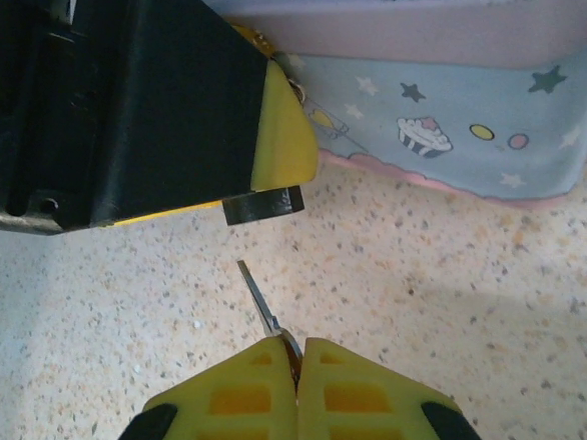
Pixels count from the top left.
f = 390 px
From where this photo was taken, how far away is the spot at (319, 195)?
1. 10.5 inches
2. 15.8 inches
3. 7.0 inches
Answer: 3
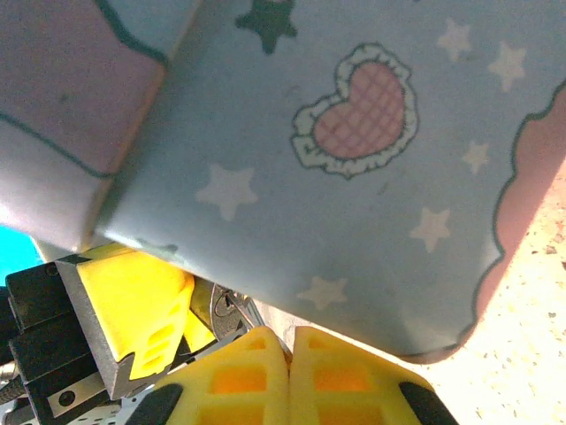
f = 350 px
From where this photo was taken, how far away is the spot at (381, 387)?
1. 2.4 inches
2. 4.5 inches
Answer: 1
